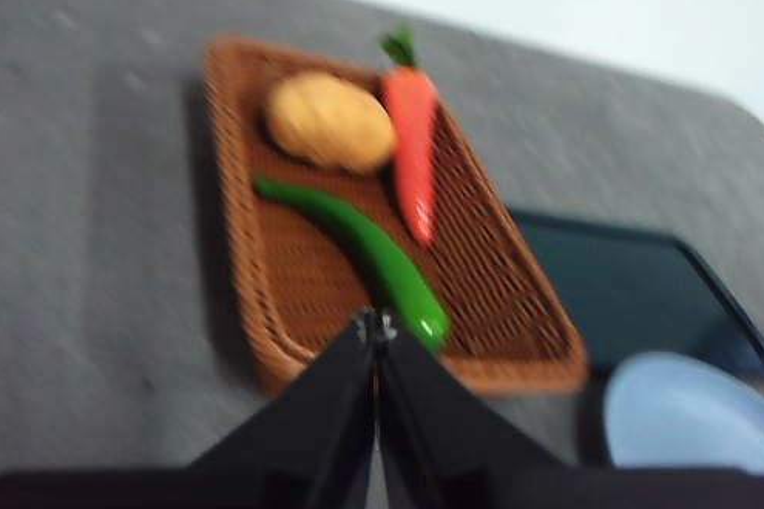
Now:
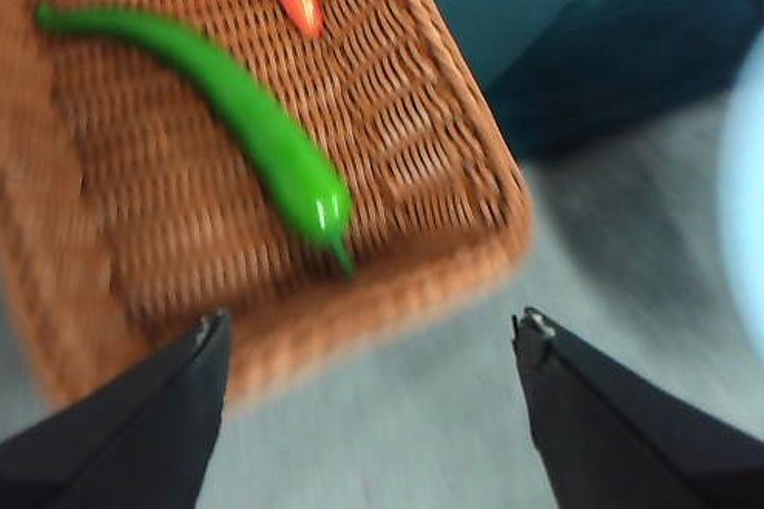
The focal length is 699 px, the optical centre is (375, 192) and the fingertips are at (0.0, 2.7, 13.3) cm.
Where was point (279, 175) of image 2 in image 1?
[400, 300]
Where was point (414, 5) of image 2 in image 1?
[505, 228]
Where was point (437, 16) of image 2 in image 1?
[520, 237]
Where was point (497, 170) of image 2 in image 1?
[561, 325]
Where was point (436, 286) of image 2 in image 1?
[515, 372]
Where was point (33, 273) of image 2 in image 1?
[260, 274]
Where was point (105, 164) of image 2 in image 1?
[282, 272]
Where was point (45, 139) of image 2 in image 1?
[261, 235]
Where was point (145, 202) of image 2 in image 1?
[303, 302]
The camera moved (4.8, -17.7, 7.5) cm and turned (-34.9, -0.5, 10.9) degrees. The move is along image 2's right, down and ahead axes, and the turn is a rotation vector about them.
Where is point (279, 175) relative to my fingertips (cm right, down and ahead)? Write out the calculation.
Same point in image 1: (400, 300)
Lens distortion: small
Without the rotation = (400, 300) rotated by (34.9, 0.5, -10.9) degrees = (387, -156)
Disparity in y = -156 - 175 = -331 px
Pixels from centre = -156 - 192 = -348 px
Depth = (focal length * move down - pixels from centre * move ahead) / disparity = (699 * (-17.7) - (-348) * 7.5) / (-331) = (-12372.3 - (-2610)) / (-331) = -9762.3 / (-331) = 29.5 cm
Right of the camera = (x - centre x) * depth / focal length = (279 - 375) * 29.5 / 699 = -4.1 cm
Down from the camera = (y - centre y) * depth / focal length = (175 - 192) * 29.5 / 699 = -0.7 cm
From the fingertips = (right, down, depth) - fingertips = (-4.1, -0.7, 29.5) - (0.0, 2.7, 13.3) = (-4.1, -3.4, 16.2) cm
Between the fingers? no
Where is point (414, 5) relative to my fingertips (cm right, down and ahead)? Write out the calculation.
Same point in image 1: (505, 228)
Lens distortion: small
Without the rotation = (505, 228) rotated by (34.9, 0.5, -10.9) degrees = (495, -276)
Disparity in y = -276 - 5 = -281 px
Pixels from centre = -276 - 192 = -468 px
Depth = (focal length * move down - pixels from centre * move ahead) / disparity = (699 * (-17.7) - (-468) * 7.5) / (-281) = (-12372.3 - (-3510)) / (-281) = -8862.3 / (-281) = 31.5 cm
Right of the camera = (x - centre x) * depth / focal length = (414 - 375) * 31.5 / 699 = 1.8 cm
Down from the camera = (y - centre y) * depth / focal length = (5 - 192) * 31.5 / 699 = -8.4 cm
From the fingertips = (right, down, depth) - fingertips = (1.8, -8.4, 31.5) - (0.0, 2.7, 13.3) = (1.8, -11.1, 18.2) cm
Between the fingers? no
